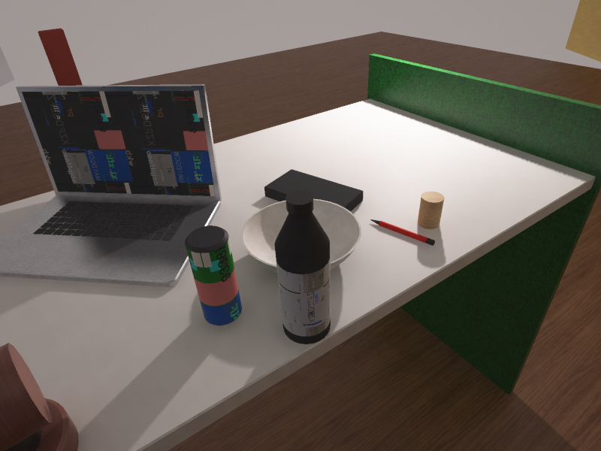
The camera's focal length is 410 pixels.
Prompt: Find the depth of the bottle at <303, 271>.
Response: ~44.9 centimeters.

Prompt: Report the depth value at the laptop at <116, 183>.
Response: ~81.4 centimeters.

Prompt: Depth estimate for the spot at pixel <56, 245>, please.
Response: ~70.1 centimeters.

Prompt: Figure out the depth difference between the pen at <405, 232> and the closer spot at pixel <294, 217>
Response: ~26.0 centimeters.

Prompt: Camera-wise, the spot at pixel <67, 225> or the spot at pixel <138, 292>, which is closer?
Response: The spot at pixel <138, 292>.

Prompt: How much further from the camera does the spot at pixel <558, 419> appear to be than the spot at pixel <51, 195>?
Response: ~31.5 centimeters.

